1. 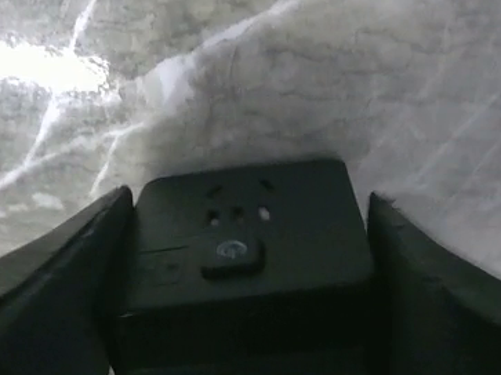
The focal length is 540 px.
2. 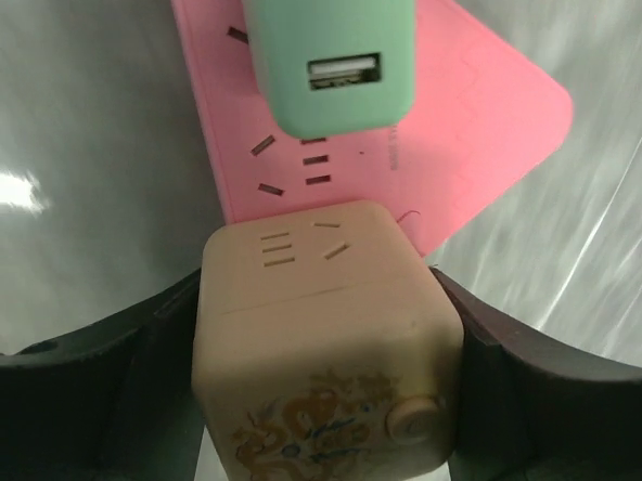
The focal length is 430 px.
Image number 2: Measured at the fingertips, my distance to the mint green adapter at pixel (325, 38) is 8.7 centimetres.
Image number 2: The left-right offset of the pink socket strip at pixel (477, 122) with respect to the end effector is 4.5 centimetres right.
